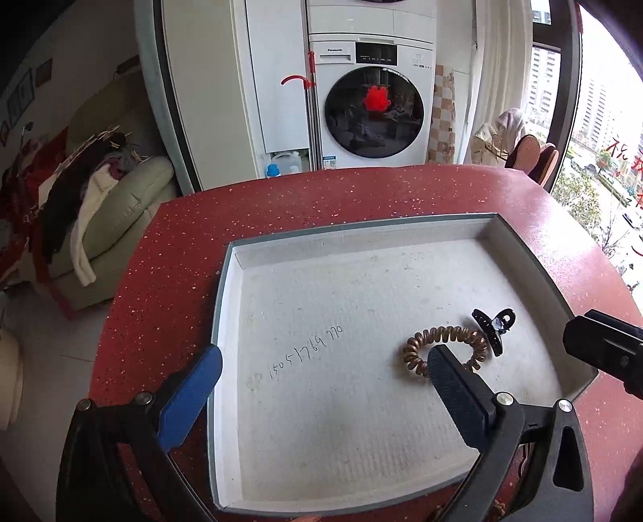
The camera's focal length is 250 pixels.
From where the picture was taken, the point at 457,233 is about 0.244 meters away.
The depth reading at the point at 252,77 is 0.834 meters.
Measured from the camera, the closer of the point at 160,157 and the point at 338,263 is the point at 338,263.
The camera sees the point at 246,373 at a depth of 0.167 meters.
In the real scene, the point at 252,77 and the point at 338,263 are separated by 1.129 meters, point to point.
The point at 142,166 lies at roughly 0.701 meters from the camera.
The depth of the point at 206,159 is 0.838 meters.
